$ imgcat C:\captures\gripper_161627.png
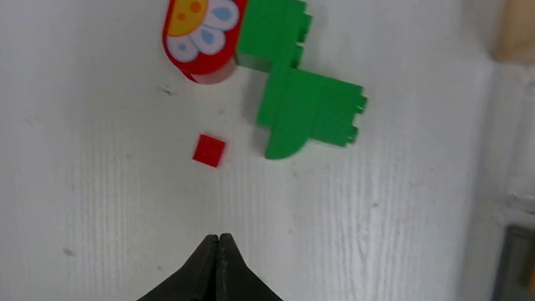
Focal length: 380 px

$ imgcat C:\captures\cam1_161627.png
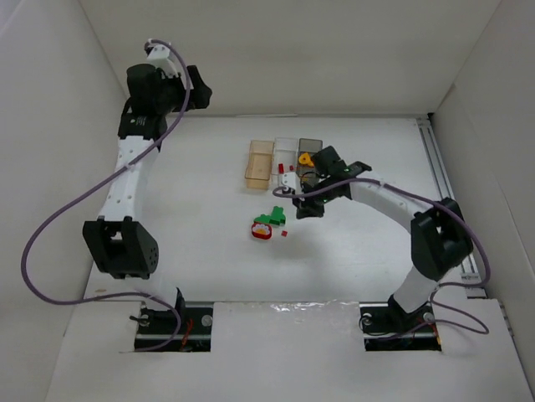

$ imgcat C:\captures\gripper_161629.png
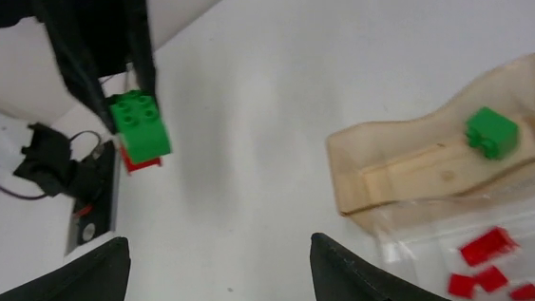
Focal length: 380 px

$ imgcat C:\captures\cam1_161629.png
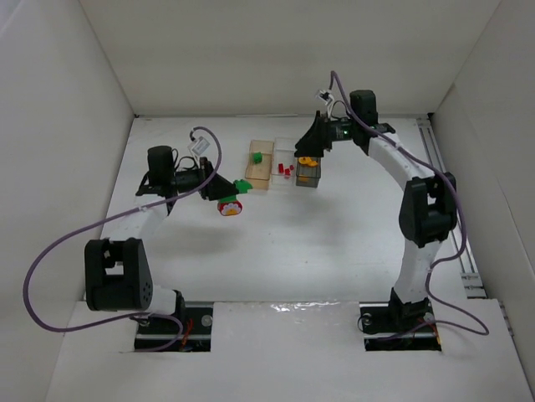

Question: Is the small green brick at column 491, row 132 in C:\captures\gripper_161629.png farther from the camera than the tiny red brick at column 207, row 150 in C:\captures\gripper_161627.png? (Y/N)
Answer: Y

